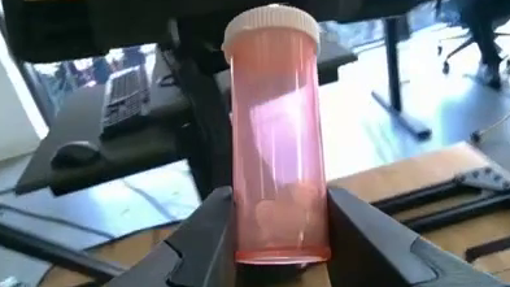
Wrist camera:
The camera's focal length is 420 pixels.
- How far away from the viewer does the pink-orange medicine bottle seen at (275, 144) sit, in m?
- Somewhere near 0.099 m.
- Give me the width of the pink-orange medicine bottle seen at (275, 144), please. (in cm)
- Around 2.2 cm, I'd say.
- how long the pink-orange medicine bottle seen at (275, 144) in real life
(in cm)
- It measures roughly 6.3 cm.
